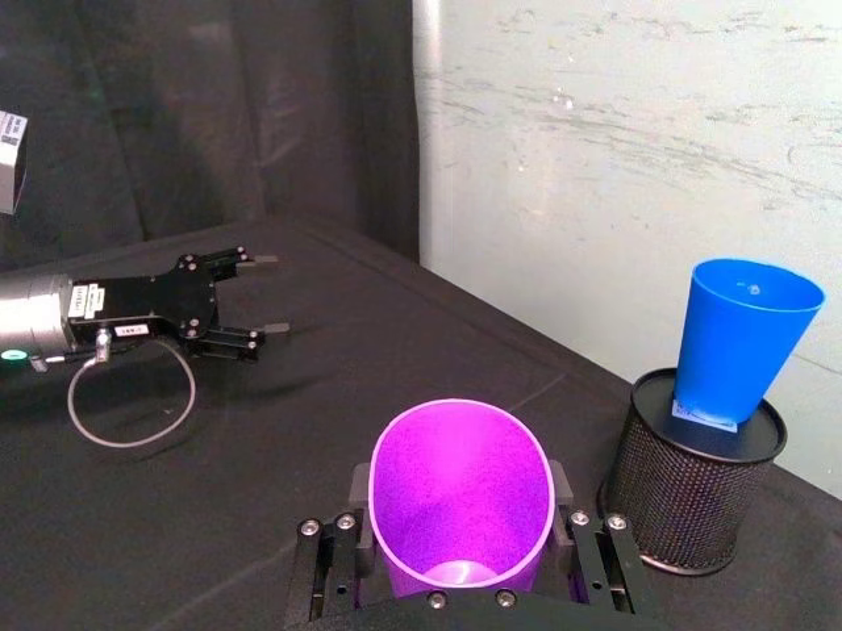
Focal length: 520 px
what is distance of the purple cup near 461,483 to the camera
170 mm.
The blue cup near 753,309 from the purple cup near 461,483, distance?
181 mm.
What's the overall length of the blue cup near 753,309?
94 mm.
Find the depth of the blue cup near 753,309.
253 mm.
